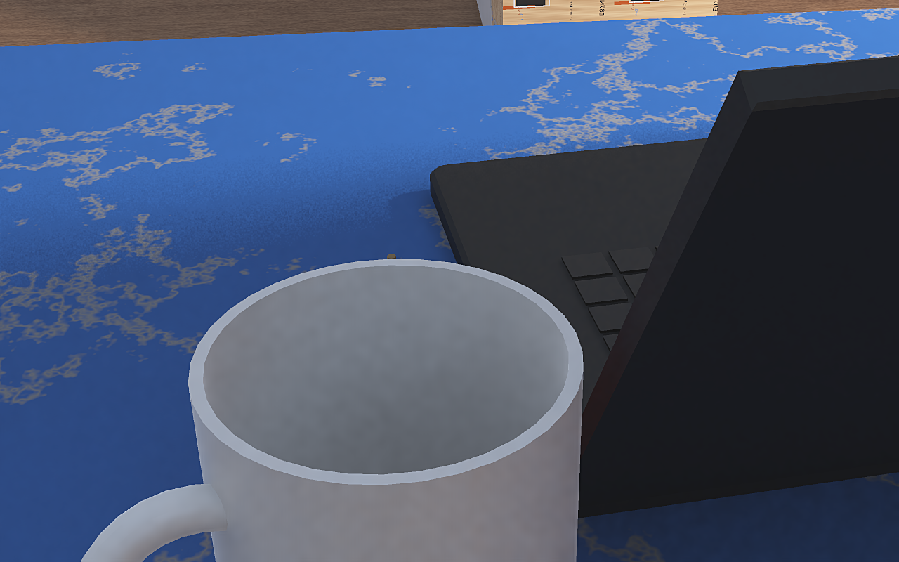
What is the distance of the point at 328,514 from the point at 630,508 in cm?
17.2

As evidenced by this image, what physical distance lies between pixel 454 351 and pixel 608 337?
0.152 metres

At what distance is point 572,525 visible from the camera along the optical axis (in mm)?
280

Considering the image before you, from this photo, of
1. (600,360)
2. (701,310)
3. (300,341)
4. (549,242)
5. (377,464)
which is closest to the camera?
(701,310)

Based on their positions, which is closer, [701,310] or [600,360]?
[701,310]

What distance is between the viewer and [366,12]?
256.2 centimetres

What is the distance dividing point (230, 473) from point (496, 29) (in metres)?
0.545

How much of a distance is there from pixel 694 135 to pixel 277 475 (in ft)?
1.405

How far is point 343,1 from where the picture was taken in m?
2.626

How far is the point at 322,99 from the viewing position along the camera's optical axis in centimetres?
67.7

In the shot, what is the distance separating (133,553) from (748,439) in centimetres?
17.8

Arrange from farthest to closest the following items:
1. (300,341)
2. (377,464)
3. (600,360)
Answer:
1. (600,360)
2. (377,464)
3. (300,341)

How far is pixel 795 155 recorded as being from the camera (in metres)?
0.221

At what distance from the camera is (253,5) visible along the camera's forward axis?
2.612 meters

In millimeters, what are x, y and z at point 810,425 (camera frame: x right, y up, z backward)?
(99, -40, -356)

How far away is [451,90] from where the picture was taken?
0.683 meters

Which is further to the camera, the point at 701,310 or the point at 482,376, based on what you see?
the point at 482,376

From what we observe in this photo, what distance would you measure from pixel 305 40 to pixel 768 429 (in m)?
0.468

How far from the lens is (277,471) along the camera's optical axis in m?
0.242

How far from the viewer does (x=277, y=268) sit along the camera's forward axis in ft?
1.736

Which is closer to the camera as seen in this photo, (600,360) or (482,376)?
(482,376)

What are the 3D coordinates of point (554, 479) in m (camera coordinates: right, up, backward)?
(0.021, -0.040, -0.261)

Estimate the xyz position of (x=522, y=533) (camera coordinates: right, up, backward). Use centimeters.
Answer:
(1.5, -5.0, -25.8)
